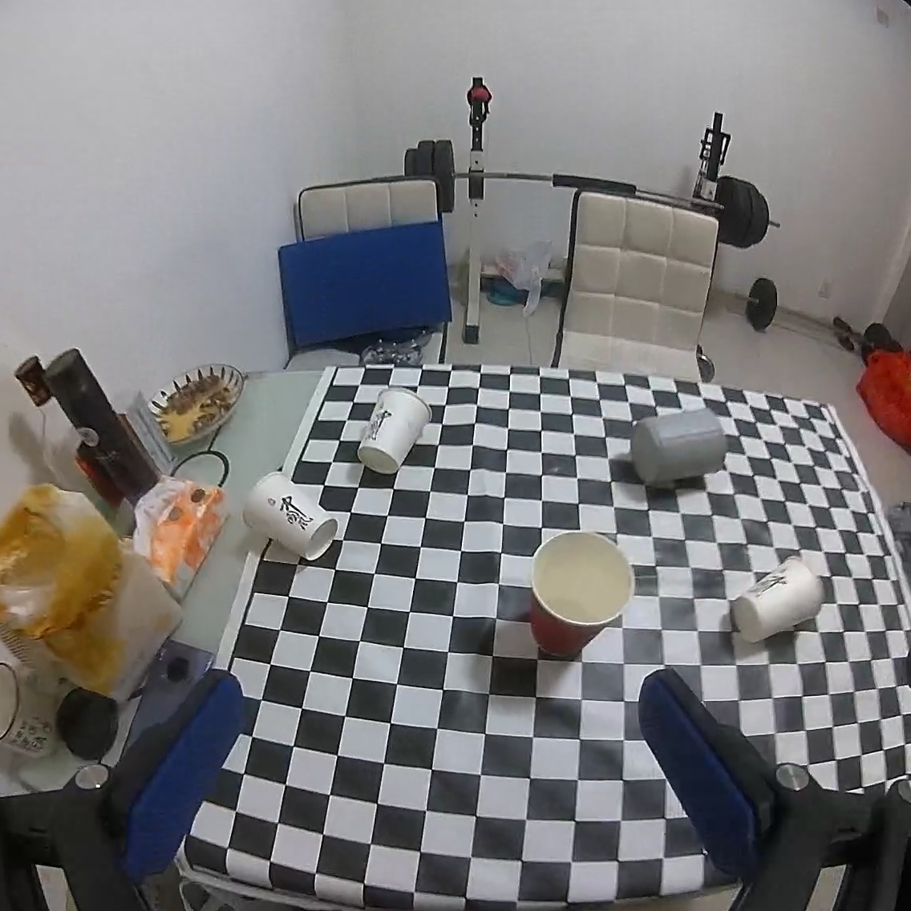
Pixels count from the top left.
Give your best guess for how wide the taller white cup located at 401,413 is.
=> 2.4 in
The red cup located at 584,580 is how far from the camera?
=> 15.8 in
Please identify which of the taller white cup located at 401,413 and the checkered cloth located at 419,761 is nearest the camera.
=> the checkered cloth
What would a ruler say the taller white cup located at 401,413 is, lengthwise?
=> 4.3 in
